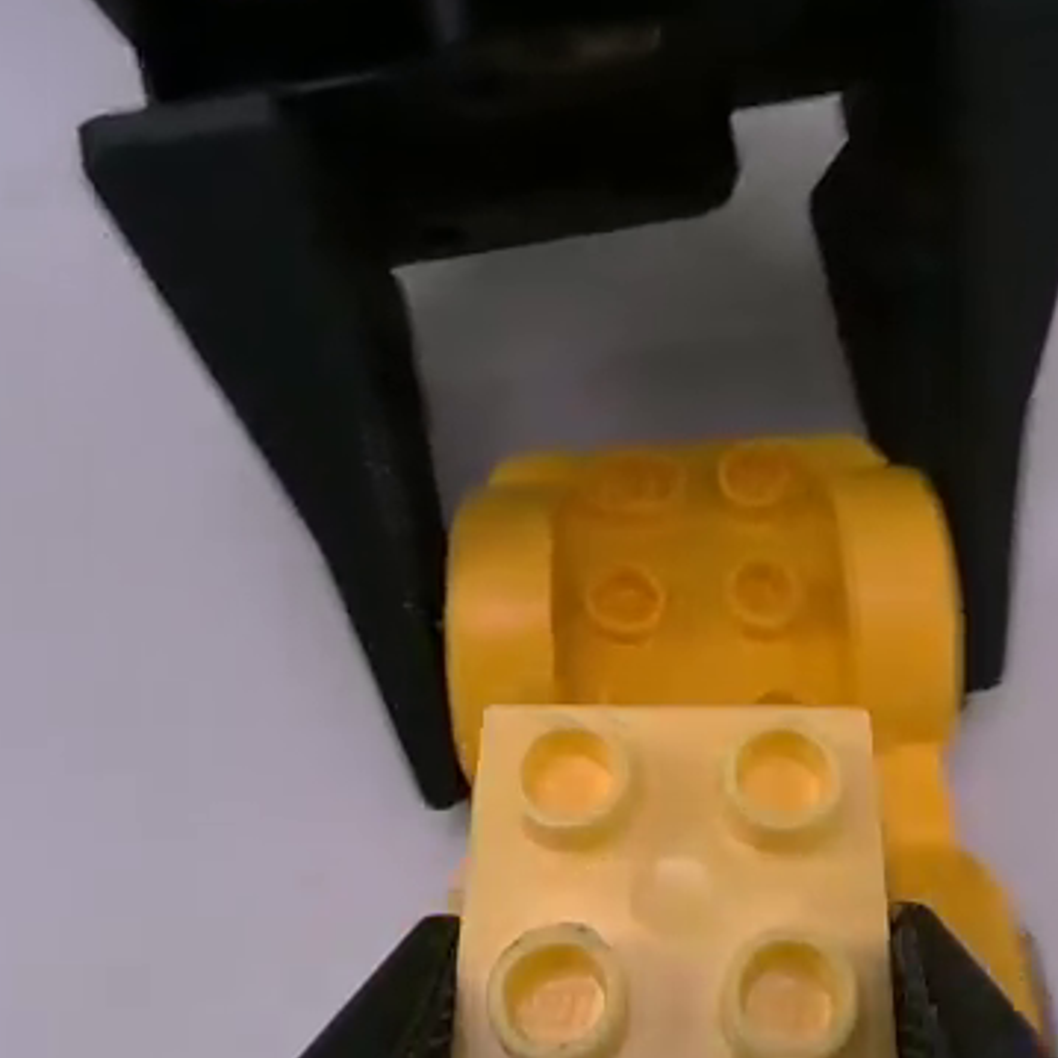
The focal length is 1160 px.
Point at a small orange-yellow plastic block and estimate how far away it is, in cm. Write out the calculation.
Pixel: (676, 1012)
Edge pixels: (458, 976), (888, 976)
Apparent size = 888 - 458 = 430 px
Physical size ≈ 3.2 cm
Distance from the camera = focal length · physical size / apparent size = 1160 · 3.2 / 430 = 8.6 cm
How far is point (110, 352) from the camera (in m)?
0.183
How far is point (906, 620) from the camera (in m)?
0.114
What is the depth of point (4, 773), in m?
0.149
